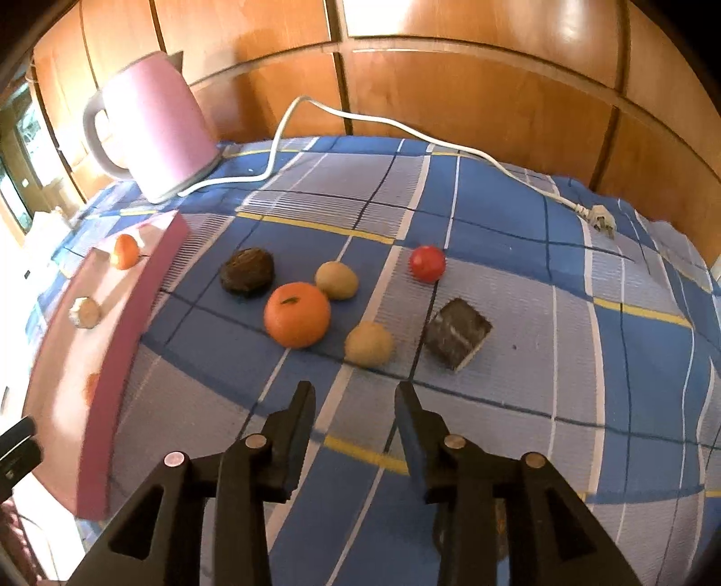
Estimate depth: the point at (284, 271). Answer: 203 mm.
What's the range from the camera to the shiny red tomato seen at (427, 263)? Answer: 175 mm.
How much farther from the camera is the point at (171, 265) than the larger smooth orange seen at (297, 314)? Answer: 76 mm.
Range to the blue checked cloth seen at (517, 216)? Answer: 209 mm.
